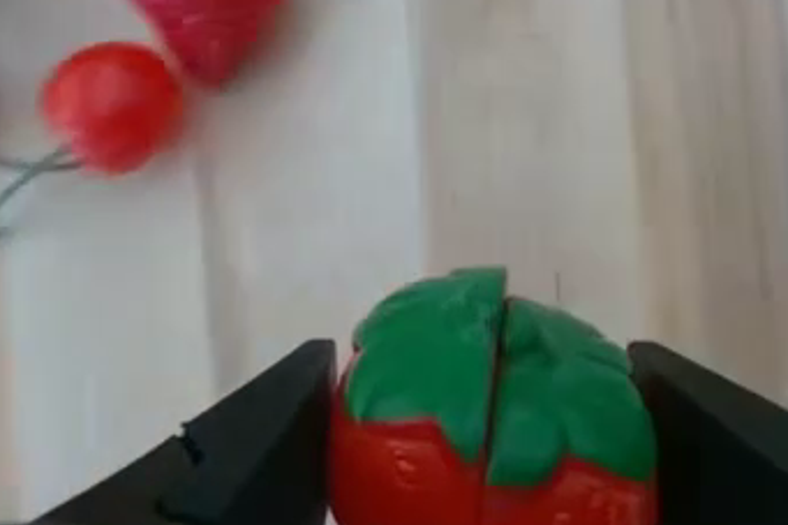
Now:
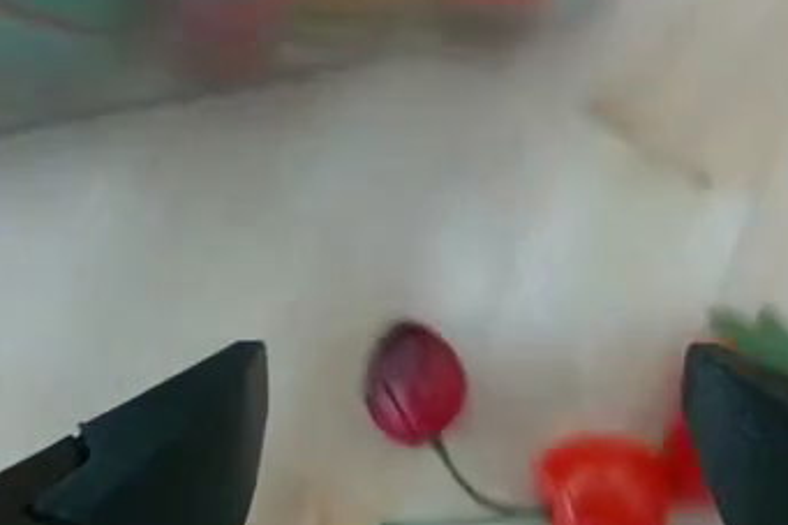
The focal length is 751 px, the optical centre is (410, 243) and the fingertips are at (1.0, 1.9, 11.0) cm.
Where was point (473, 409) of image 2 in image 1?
out of view
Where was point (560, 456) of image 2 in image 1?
[50, 84]
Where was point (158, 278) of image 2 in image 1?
out of view
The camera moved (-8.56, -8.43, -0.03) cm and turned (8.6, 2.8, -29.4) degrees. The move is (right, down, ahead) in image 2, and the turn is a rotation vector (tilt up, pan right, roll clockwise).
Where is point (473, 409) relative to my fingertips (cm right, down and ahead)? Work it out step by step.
In image 1: out of view, so can't triangulate
Estimated depth ~ 15.3 cm
Right of the camera = (x - centre x) * depth / focal length = (473 - 410) * 15.3 / 751 = 1.3 cm
Down from the camera = (y - centre y) * depth / focal length = (409 - 243) * 15.3 / 751 = 3.4 cm
From the fingertips = (right, down, depth) - fingertips = (1.3, 3.4, 15.3) - (1.0, 1.9, 11.0) = (0.3, 1.5, 4.3) cm
Would closing now pinch that exact spot? no
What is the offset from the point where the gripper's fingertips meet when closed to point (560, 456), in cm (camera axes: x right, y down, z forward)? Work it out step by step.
In image 1: (50, 84)
Lens distortion: small
Without the rotation = (50, 84) rotated by (-8.6, -2.8, 29.4) degrees = (115, 31)
Shift in x = 115 - 560 = -445 px
Pixels from centre = 115 - 410 = -295 px
Depth = (focal length * move right - pixels from centre * move ahead) / shift = (751 * (-8.56) - (-295) * (-0.03)) / (-445) = (-6428.56 - 8.85) / (-445) = -6437.41 / (-445) = 14.5 cm
Right of the camera = (x - centre x) * depth / focal length = (560 - 410) * 14.5 / 751 = 2.9 cm
Down from the camera = (y - centre y) * depth / focal length = (456 - 243) * 14.5 / 751 = 4.1 cm
From the fingertips = (right, down, depth) - fingertips = (2.9, 4.1, 14.5) - (1.0, 1.9, 11.0) = (1.9, 2.2, 3.5) cm
Would closing now pinch that exact spot? no
